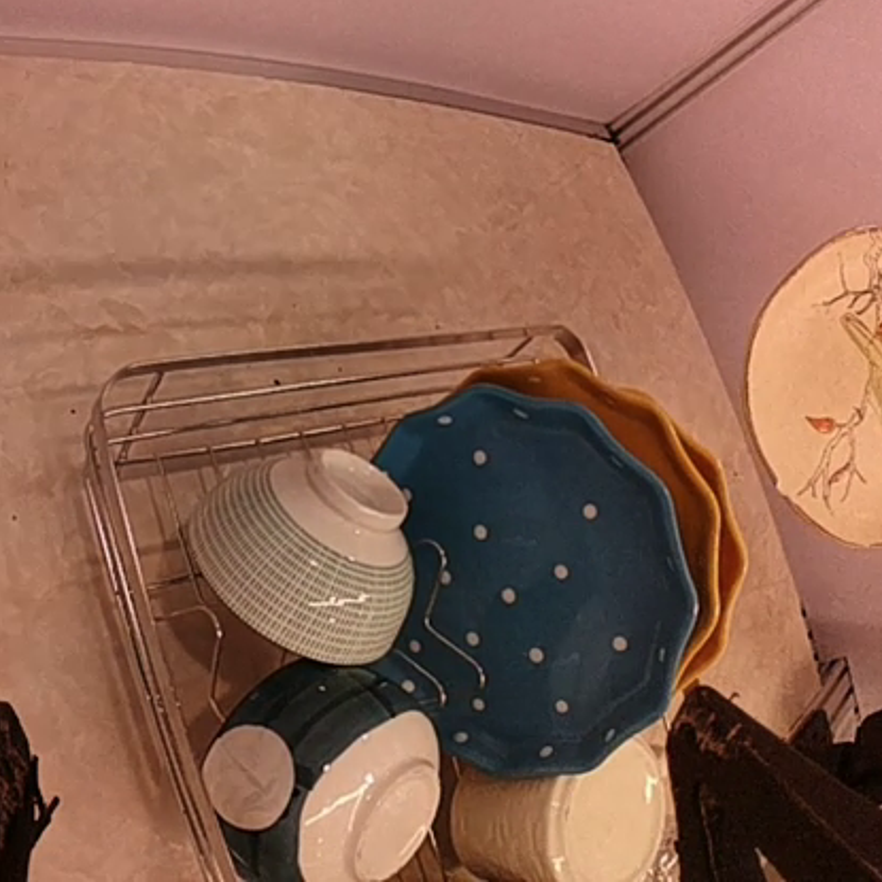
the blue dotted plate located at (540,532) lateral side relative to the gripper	right
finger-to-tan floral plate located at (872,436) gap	441 mm
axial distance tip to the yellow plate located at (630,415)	223 mm
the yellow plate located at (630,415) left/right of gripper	right
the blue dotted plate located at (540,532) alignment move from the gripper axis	right by 95 mm, down by 130 mm
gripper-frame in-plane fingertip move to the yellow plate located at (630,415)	right by 134 mm, down by 74 mm
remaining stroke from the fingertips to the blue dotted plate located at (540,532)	210 mm
